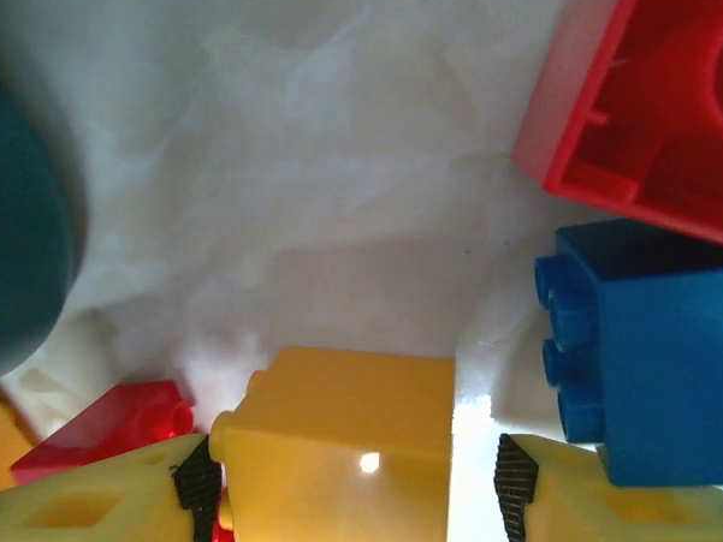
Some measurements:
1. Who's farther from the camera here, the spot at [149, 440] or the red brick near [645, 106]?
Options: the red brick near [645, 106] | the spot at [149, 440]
the spot at [149, 440]
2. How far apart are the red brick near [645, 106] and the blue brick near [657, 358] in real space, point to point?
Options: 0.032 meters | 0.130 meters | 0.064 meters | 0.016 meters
0.032 meters
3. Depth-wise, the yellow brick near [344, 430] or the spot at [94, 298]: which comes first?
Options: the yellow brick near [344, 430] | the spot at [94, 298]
the yellow brick near [344, 430]
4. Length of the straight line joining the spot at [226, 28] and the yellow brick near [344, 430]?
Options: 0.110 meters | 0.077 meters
0.077 meters
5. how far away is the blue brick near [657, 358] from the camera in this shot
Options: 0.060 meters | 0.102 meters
0.060 meters
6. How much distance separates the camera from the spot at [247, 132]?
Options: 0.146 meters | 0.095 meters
0.095 meters
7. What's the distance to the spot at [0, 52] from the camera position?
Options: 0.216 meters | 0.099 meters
0.099 meters
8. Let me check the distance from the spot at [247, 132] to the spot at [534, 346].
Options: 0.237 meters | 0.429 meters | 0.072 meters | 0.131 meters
0.072 meters
